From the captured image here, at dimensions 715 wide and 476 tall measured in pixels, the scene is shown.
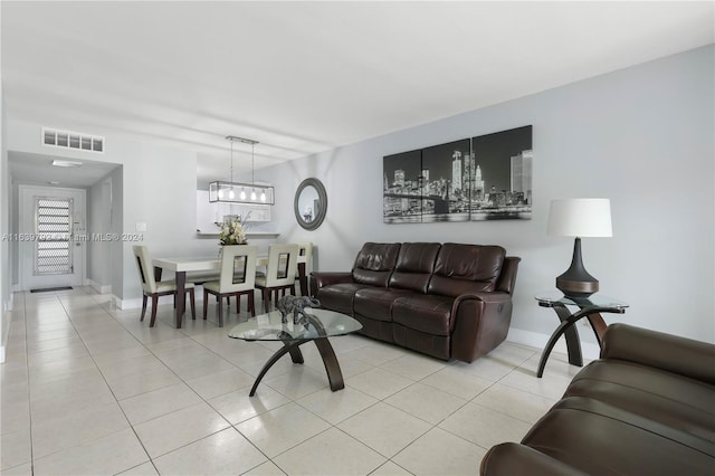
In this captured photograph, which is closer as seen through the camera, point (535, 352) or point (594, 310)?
point (594, 310)

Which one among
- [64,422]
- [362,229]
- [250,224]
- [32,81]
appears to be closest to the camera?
[64,422]

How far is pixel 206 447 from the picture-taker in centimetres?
179

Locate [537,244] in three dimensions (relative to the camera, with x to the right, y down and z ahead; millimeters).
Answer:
(1758, 60, 3371)

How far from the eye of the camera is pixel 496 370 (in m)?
2.84

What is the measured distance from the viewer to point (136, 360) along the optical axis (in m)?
3.00

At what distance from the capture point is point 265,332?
95.4 inches

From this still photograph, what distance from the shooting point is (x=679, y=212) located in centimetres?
263

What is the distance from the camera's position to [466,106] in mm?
3764

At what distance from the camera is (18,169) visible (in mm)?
5402

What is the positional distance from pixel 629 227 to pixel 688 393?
72.4 inches

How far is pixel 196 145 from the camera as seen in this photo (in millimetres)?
5234

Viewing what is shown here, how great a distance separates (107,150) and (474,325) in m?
5.21

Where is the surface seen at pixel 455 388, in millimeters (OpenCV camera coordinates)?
(708, 1089, 2506)

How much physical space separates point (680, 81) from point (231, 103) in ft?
12.8

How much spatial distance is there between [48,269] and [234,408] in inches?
287

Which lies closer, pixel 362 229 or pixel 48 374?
pixel 48 374

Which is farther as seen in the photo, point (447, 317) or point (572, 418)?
point (447, 317)

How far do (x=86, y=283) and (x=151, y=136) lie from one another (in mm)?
4651

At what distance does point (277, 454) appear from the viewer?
174 cm

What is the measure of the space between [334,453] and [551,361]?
2199 millimetres

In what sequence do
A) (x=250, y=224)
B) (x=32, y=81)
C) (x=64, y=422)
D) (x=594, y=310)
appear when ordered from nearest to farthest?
(x=64, y=422) → (x=594, y=310) → (x=32, y=81) → (x=250, y=224)

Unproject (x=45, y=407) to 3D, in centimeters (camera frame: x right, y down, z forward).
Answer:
(-198, 107, 220)
